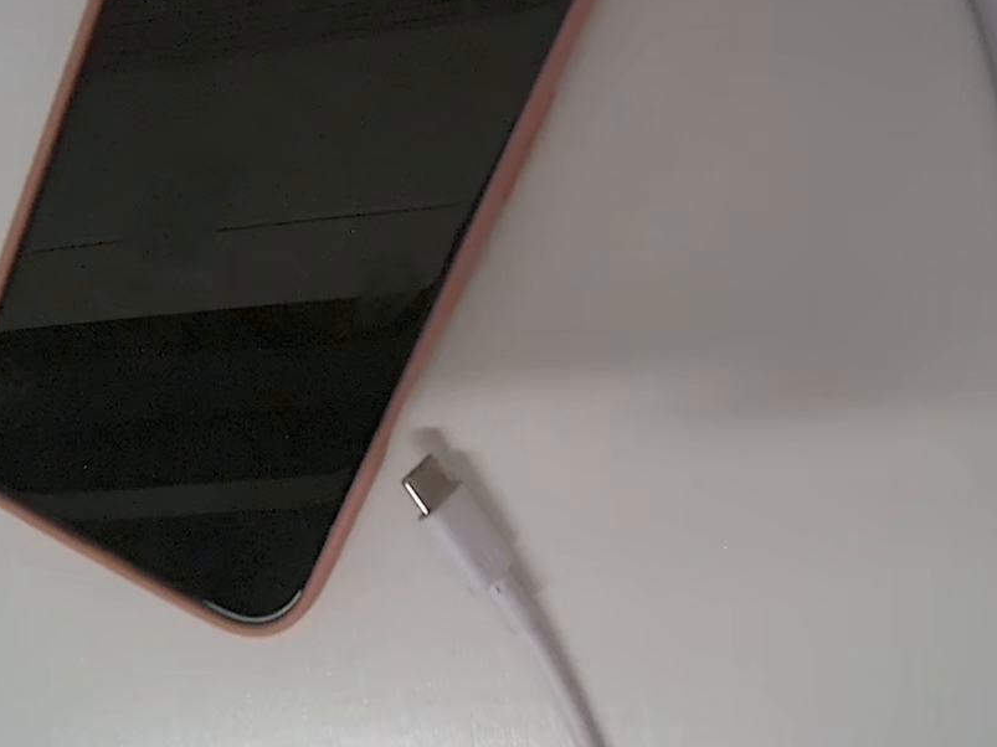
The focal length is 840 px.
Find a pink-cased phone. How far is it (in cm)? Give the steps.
Pixel: (292, 147)
Edges: (81, 27), (506, 201)
Span in pixels = √((506 − 81)² + (201 − 27)²) = 459 px
Physical span ≈ 7.9 cm
Depth = focal length × physical span / span in pixels = 840 × 7.9 / 459 = 14.5 cm
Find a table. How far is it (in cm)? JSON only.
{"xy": [935, 211], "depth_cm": 14.0}
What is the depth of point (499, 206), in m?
0.146
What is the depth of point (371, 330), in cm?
14.5
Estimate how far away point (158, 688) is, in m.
0.167
